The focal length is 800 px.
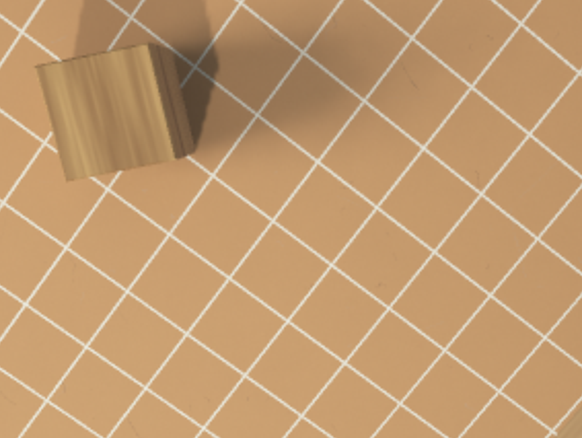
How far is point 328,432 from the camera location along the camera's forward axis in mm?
293

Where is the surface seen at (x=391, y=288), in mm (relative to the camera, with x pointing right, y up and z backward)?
(36, -25, -284)

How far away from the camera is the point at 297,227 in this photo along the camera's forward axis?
0.927 ft

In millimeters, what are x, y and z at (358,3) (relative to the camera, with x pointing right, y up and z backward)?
(23, 72, -271)

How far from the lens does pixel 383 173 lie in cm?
27.8

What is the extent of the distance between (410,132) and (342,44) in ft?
0.123

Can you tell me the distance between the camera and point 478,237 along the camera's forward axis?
0.919 ft

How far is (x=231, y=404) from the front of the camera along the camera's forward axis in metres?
0.294

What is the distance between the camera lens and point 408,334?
0.940 ft

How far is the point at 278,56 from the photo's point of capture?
27.5cm

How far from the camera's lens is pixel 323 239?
283mm
